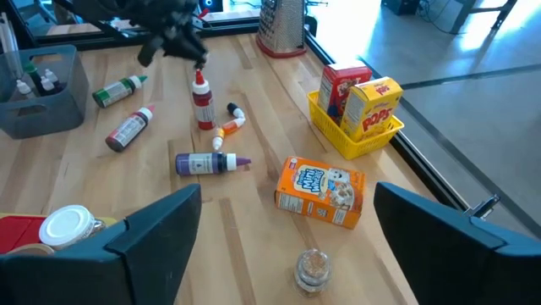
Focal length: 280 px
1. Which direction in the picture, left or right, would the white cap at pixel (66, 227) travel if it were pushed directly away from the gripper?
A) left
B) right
A
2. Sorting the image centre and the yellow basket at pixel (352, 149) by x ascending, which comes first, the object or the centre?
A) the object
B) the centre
B
